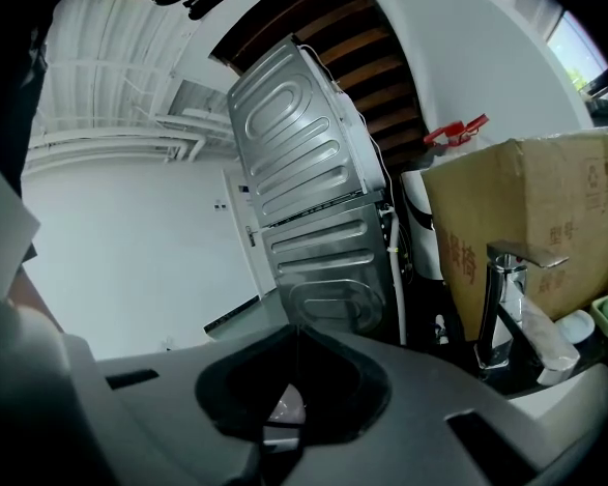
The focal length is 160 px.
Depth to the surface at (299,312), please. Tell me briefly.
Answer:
Looks like 68 centimeters.
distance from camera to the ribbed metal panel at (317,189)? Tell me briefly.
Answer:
Around 51 centimeters.
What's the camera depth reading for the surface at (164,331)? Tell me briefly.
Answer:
It's 118 centimeters away.
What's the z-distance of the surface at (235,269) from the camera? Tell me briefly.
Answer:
Looks like 201 centimeters.
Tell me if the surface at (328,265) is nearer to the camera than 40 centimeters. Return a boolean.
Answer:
False
